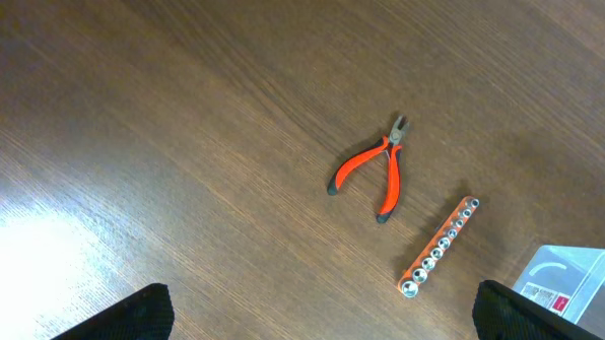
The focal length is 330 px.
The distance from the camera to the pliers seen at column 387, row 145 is 34.2 cm.
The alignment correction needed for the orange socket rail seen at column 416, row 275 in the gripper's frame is 9.0 cm to the right and 15.4 cm down.
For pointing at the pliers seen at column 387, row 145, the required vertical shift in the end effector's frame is down.
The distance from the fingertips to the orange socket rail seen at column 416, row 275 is 25.6 cm.
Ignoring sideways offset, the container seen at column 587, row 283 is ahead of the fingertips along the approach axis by 12.3 cm.
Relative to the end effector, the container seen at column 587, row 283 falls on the right.
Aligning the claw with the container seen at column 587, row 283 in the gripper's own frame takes 20.2 cm to the right and 10.8 cm down.
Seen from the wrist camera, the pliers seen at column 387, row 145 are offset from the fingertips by 6.3 cm to the right.
